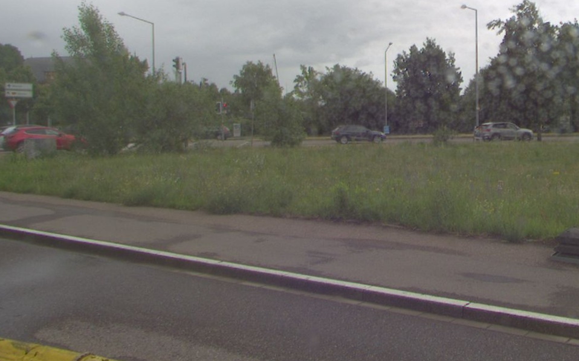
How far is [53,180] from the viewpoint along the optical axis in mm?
15149

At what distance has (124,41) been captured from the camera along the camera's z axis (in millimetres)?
26581

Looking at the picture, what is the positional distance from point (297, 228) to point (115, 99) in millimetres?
19069

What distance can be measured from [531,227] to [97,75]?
21527 mm

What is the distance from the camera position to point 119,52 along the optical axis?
86.6 ft

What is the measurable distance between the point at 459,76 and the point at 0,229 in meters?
62.6

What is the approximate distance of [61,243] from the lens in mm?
8825

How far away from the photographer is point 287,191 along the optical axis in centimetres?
1057

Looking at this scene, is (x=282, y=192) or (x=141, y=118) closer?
(x=282, y=192)

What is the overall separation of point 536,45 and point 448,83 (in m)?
25.8

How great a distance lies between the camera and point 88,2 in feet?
85.5

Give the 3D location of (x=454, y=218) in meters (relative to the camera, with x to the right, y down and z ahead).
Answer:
(2.19, 0.51, 7.71)

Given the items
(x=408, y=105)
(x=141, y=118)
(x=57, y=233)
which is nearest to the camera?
(x=57, y=233)

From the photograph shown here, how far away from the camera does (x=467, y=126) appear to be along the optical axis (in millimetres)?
73780

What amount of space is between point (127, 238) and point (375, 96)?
59.0 metres

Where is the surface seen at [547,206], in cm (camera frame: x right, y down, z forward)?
(371, 39, 812)

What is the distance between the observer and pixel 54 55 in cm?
2546

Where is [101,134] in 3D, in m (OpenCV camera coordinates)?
(-7.43, -1.84, 25.92)

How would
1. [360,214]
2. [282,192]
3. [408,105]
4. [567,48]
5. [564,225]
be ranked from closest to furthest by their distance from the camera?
[564,225] → [360,214] → [282,192] → [567,48] → [408,105]

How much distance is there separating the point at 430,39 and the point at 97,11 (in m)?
47.6

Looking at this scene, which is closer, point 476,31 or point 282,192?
point 282,192

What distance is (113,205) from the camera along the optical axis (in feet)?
38.1

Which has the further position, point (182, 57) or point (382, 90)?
point (382, 90)
